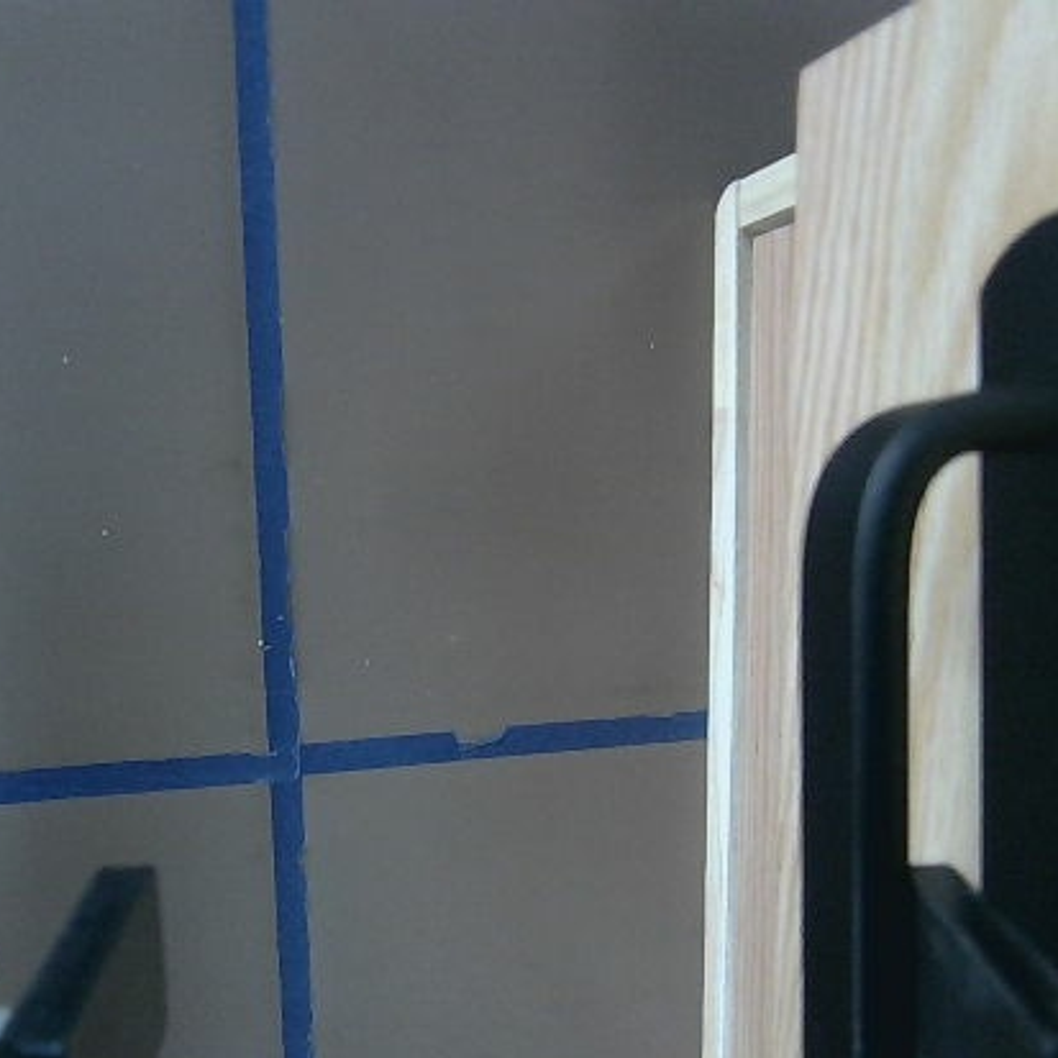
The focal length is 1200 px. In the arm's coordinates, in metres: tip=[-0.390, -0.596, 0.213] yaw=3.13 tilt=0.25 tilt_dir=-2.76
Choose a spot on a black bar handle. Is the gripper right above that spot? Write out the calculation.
Black bar handle: pixel (851, 846)
Going straight down, the gripper lands at: (329, 667)
Error right in the image ≈ 0.029 m
Error up in the image ≈ 0.015 m (measured in the arm's xy plane; from this camera angle, the point appears below the landing spot)
Image right, in the arm's axes = (cos(yaw), sin(yaw)) = (cos(3.13), sin(3.13)) = (-1.000, 0.012)
Image up, in the arm's axes = (-sin(yaw), cos(yaw)) = (-0.012, -1.000)
Move = error right · image right + error up · image up = 0.029 · (-1.000, 0.012) + 0.015 · (-0.012, -1.000) = (-0.029, -0.015) m
Target = tip + move = (-0.390, -0.596) + (-0.029, -0.015) = (-0.419, -0.611) m
Length of the move = √((-0.029)² + (-0.015)²) = 0.033 m
Lined up (within 0.02 m)? 0.033 ≥ 0.02, so no
